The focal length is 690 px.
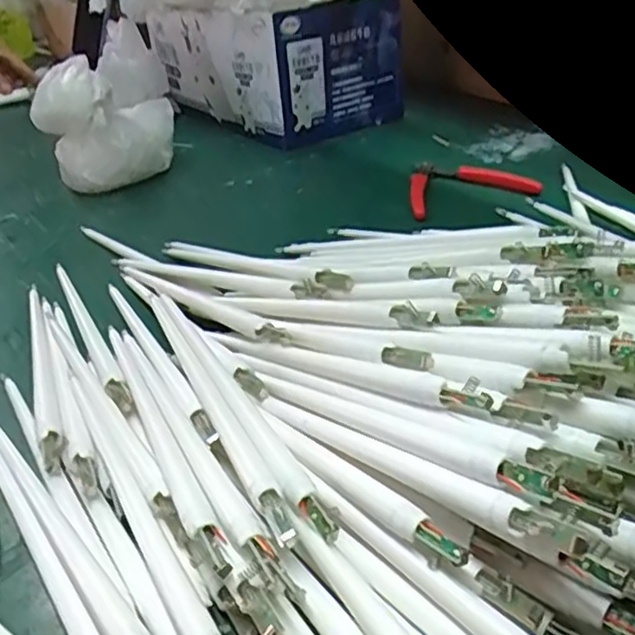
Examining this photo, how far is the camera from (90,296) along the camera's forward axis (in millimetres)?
448

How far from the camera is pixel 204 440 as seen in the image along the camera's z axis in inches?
11.60

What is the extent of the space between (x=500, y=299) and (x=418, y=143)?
1.444 ft

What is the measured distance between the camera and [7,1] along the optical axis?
1229 millimetres

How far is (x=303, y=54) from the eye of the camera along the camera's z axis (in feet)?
2.216

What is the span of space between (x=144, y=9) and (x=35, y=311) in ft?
1.800

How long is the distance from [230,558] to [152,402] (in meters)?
0.108

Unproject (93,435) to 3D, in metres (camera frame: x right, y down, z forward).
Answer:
(-0.101, 0.053, 0.310)

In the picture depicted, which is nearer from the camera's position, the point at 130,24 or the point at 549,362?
the point at 549,362

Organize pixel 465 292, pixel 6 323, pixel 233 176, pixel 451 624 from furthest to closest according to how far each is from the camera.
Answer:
pixel 233 176
pixel 6 323
pixel 465 292
pixel 451 624

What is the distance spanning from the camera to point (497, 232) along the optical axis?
1.294ft

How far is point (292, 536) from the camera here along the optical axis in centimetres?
24.2

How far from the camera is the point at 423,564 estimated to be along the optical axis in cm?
23.0

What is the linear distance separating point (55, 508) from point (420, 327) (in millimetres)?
170

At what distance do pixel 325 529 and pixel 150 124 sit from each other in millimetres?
497

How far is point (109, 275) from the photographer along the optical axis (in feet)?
1.581

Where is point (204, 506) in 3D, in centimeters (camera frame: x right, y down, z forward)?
(-4.1, 6.8, 24.9)

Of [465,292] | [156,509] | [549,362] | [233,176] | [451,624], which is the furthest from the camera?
[233,176]

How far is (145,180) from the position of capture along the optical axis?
65.8 cm

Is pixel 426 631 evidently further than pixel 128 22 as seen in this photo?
No

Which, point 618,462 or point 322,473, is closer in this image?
point 618,462

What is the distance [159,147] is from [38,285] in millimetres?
235

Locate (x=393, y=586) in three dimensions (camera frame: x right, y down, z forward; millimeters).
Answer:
(25, 89, 229)
